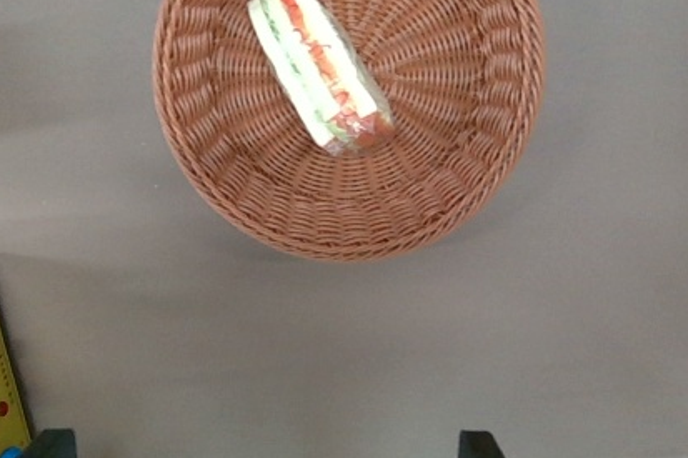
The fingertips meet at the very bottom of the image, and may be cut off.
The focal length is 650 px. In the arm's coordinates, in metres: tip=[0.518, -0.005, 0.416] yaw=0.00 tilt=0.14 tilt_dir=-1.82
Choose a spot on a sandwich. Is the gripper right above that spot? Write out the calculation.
Sandwich: pixel (317, 60)
Going straight down, the gripper lands at: (320, 152)
Offset right in the image ≈ 0.001 m
Offset up in the image ≈ 0.079 m
Image right, in the arm's axes = (cos(yaw), sin(yaw)) = (cos(0.00), sin(0.00)) = (1.000, 0.000)
Image up, in the arm's axes = (-sin(yaw), cos(yaw)) = (0.000, 1.000)
Move = offset right × image right + offset up × image up = 0.001 × (1.000, 0.000) + 0.079 × (0.000, 1.000) = (0.001, 0.079) m
Goal = tip + move = (0.518, -0.005) + (0.001, 0.079) = (0.519, 0.074) m
Length of the move = √(0.001² + 0.079²) = 0.079 m
Lined up (within 0.02 m)? 0.079 ≥ 0.02, so no
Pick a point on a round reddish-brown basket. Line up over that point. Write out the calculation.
Round reddish-brown basket: pixel (442, 165)
Going straight down, the gripper lands at: (320, 152)
Offset right in the image ≈ 0.102 m
Offset up in the image ≈ -0.011 m
Image right, in the arm's axes = (cos(yaw), sin(yaw)) = (cos(0.00), sin(0.00)) = (1.000, 0.000)
Image up, in the arm's axes = (-sin(yaw), cos(yaw)) = (0.000, 1.000)
Move = offset right × image right + offset up × image up = 0.102 × (1.000, 0.000) + (-0.011) × (0.000, 1.000) = (0.102, -0.011) m
Goal = tip + move = (0.518, -0.005) + (0.102, -0.011) = (0.620, -0.016) m
Length of the move = √(0.102² + (-0.011)²) = 0.103 m
Lined up before the move (within 0.02 m)? 0.103 ≥ 0.02, so no
